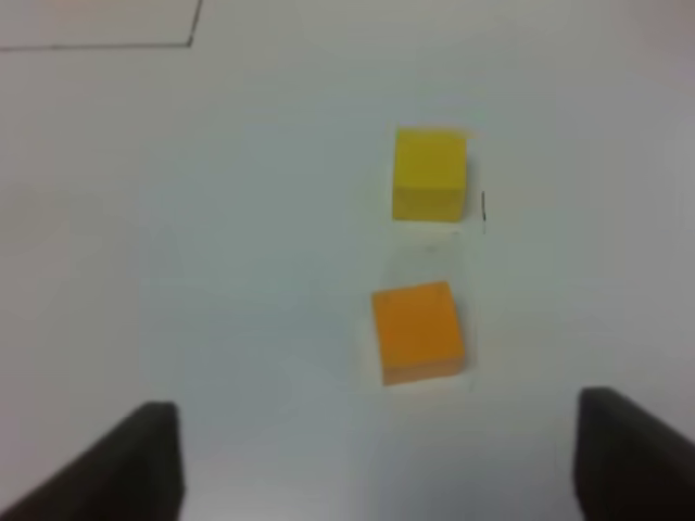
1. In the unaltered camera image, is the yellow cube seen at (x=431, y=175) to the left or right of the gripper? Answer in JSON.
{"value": "right"}
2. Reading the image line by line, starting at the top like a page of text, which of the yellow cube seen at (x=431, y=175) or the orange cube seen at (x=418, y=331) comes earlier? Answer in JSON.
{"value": "the yellow cube"}
